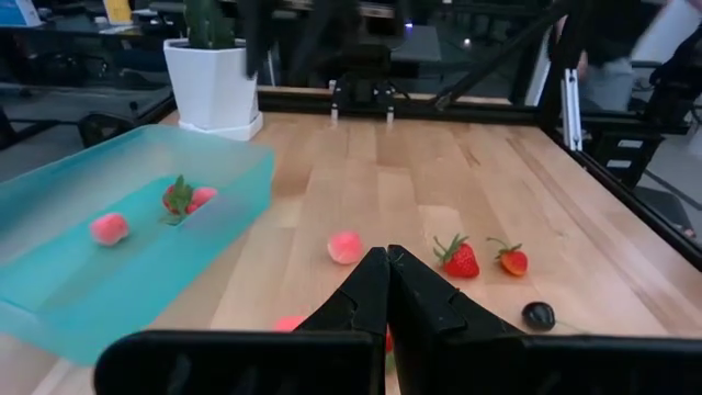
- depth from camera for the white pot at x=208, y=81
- 507mm.
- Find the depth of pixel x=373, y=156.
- 562mm.
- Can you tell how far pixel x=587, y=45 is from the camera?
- 637mm.
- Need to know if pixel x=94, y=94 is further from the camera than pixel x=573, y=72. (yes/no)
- Yes.
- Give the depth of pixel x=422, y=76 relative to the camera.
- 810mm.
